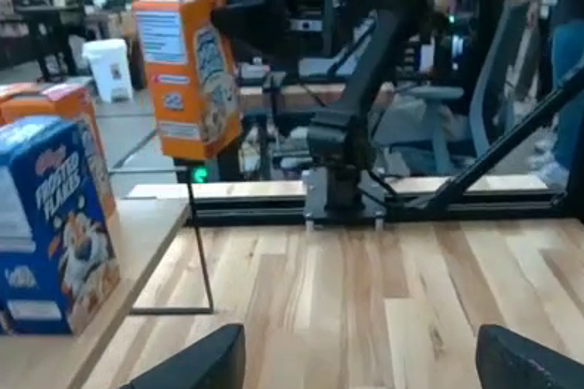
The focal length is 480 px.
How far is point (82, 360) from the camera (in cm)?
29.3
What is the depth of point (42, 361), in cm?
29.2
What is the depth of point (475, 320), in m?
0.544
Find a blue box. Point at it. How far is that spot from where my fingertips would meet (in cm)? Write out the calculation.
Where the fingertips would meet: at (368, 348), depth ≈ 11.0 cm
Blue box: at (40, 228), depth ≈ 27.5 cm
Forward = object depth − fingertip depth = 27.5 − 11.0 = 16.5 cm
Right of the fingertips ≈ -17.4 cm
Down from the fingertips ≈ -4.0 cm
Total distance = √(forward² + right² + down²) = √(16.5² + (-17.4)² + (-4.0)²) = 24.3 cm
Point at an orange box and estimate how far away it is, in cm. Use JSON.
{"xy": [188, 52], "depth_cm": 35.9}
